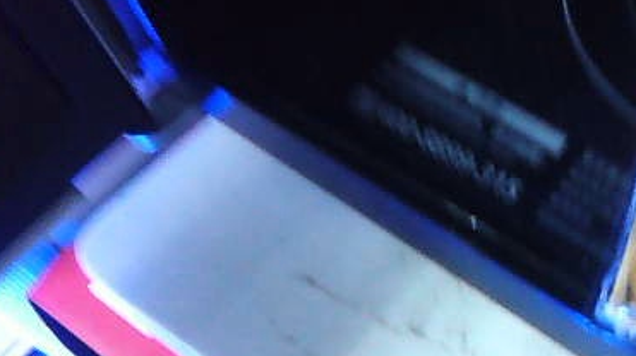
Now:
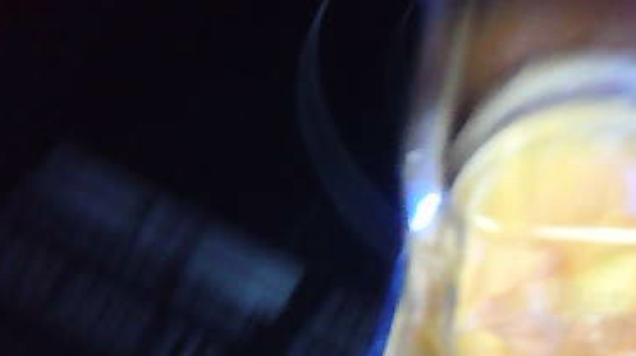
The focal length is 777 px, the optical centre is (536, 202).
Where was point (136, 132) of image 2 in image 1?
[451, 32]
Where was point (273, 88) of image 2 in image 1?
[539, 0]
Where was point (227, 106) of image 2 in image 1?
[509, 14]
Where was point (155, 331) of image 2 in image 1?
[478, 167]
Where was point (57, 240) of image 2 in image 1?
[412, 105]
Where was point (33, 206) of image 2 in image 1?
[394, 81]
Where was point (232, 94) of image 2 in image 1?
[511, 5]
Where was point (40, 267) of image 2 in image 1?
[404, 122]
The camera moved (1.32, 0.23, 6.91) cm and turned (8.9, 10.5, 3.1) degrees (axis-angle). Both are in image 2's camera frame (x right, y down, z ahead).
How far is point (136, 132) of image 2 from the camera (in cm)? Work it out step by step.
Same point in image 1: (451, 32)
Lens distortion: small
Corrected for the turn = (451, 32) rotated by (-8.9, -10.5, -3.1) degrees = (299, 160)
Shift in x = 299 - 136 = 163 px
Pixels from centre = 299 - 536 = -237 px
Depth = (focal length * move right - pixels from centre * move ahead) / shift = (777 * 1.32 - (-237) * 6.91) / 163 = (1025.64 - (-1637.67)) / 163 = 2663.31 / 163 = 16.3 cm
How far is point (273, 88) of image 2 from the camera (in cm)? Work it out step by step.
Same point in image 1: (539, 0)
Lens distortion: small
Corrected for the turn = (539, 0) rotated by (-8.9, -10.5, -3.1) degrees = (389, 127)
Shift in x = 389 - 273 = 116 px
Pixels from centre = 389 - 536 = -147 px
Depth = (focal length * move right - pixels from centre * move ahead) / shift = (777 * 1.32 - (-147) * 6.91) / 116 = (1025.64 - (-1015.77)) / 116 = 2041.41 / 116 = 17.6 cm
